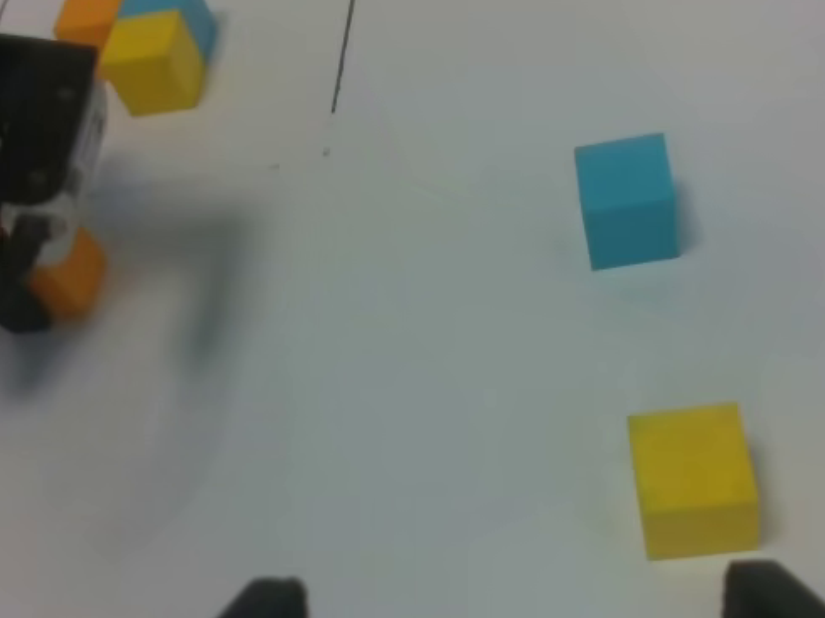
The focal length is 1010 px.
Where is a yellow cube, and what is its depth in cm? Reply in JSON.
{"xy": [696, 479], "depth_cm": 35.4}
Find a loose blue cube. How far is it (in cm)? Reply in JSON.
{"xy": [628, 199], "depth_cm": 43.1}
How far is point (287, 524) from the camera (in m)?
0.411
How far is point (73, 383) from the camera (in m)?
0.483
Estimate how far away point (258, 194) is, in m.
0.537
